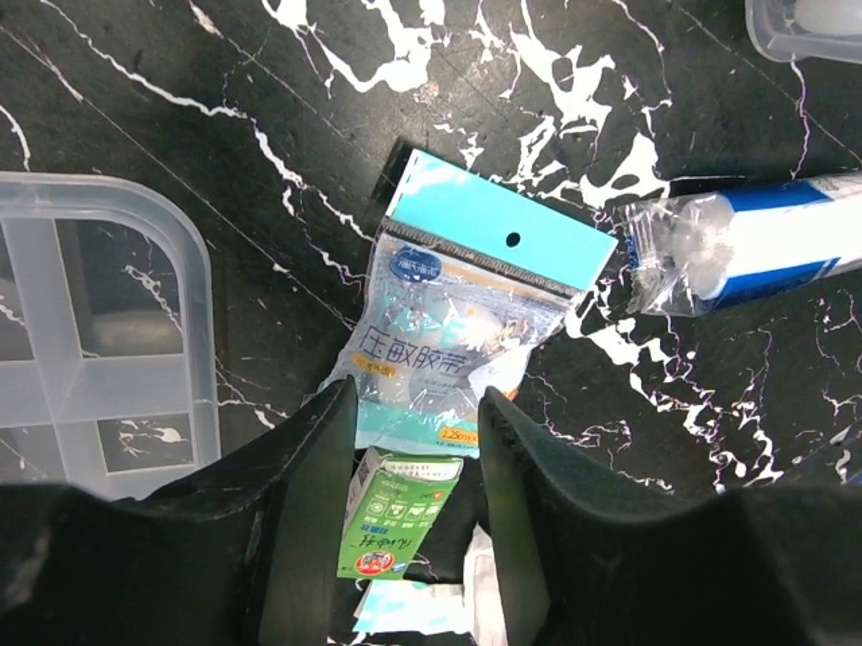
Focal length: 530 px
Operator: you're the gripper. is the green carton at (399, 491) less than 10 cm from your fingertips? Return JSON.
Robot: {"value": true}
